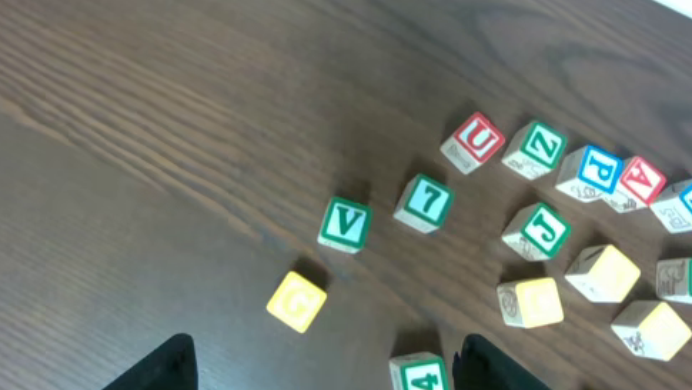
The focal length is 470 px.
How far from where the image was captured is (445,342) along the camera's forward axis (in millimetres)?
340

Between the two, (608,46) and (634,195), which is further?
(608,46)

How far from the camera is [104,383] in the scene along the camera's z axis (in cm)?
30.3

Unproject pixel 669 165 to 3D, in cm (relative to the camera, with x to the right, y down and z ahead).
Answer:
(26.9, -2.5, 39.6)

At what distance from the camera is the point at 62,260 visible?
1.034 ft

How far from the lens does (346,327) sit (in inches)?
13.08

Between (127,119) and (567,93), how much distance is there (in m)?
0.36

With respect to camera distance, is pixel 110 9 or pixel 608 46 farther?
pixel 608 46

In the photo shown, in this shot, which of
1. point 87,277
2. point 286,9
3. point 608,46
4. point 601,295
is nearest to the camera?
point 87,277

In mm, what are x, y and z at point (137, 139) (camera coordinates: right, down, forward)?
(-157, -42, 341)

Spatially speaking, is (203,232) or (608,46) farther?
(608,46)

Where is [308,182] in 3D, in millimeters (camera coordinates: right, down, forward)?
(-29, -10, 352)

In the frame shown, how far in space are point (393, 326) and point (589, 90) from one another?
260mm

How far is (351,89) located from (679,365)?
0.33 metres

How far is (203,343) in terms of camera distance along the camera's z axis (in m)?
0.32

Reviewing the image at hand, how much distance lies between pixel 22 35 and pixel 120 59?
7.9 cm

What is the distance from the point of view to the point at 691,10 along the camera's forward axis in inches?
16.81

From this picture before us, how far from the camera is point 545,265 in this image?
0.36m

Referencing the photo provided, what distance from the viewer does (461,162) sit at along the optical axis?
14.14 inches

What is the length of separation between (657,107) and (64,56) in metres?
0.49

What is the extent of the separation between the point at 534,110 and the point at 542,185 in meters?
0.06

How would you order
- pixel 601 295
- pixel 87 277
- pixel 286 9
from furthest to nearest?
pixel 286 9, pixel 601 295, pixel 87 277

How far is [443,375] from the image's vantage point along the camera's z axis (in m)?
0.31
